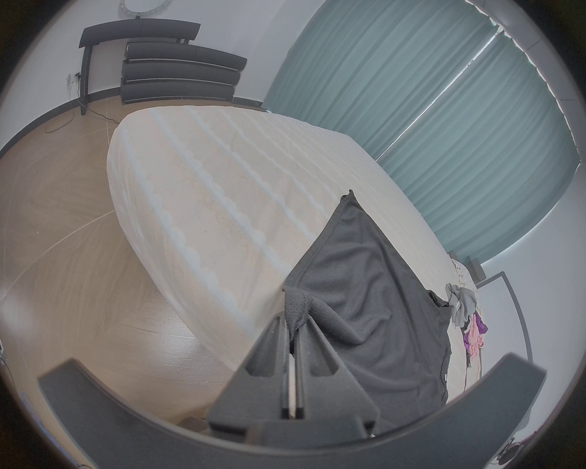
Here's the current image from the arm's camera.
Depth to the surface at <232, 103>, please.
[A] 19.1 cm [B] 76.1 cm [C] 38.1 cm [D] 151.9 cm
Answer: D
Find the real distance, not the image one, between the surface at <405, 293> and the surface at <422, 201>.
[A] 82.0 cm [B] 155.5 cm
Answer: B
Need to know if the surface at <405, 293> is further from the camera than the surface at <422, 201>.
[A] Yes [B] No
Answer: B
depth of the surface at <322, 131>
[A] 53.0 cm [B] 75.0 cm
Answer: B
